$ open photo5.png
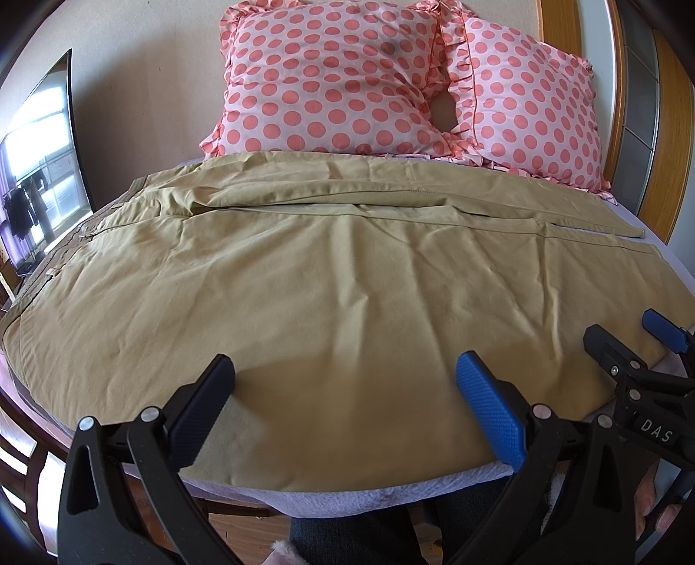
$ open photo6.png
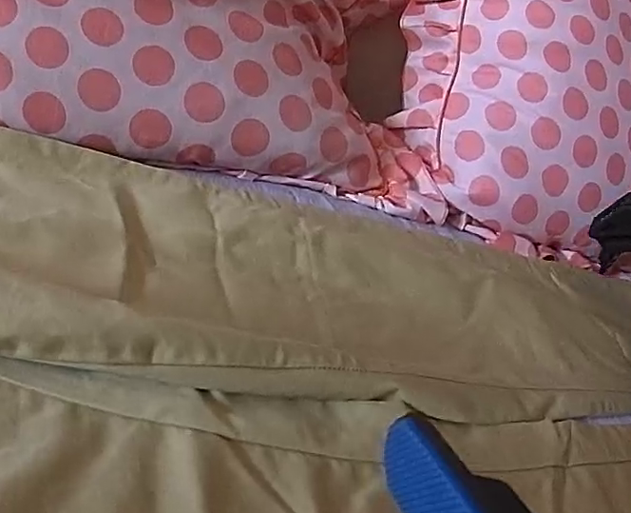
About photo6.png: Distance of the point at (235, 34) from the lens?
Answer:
~0.401 m
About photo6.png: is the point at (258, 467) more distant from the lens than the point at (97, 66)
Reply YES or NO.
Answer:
NO
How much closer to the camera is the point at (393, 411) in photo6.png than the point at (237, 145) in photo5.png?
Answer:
0.124 m
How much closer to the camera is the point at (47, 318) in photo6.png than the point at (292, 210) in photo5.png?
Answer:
0.041 m
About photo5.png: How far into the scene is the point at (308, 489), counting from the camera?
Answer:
~0.073 m
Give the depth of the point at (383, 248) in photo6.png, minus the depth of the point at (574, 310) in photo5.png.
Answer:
0.244 m
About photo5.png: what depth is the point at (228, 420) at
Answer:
~0.093 m
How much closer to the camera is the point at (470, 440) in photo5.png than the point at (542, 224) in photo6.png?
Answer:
0.421 m
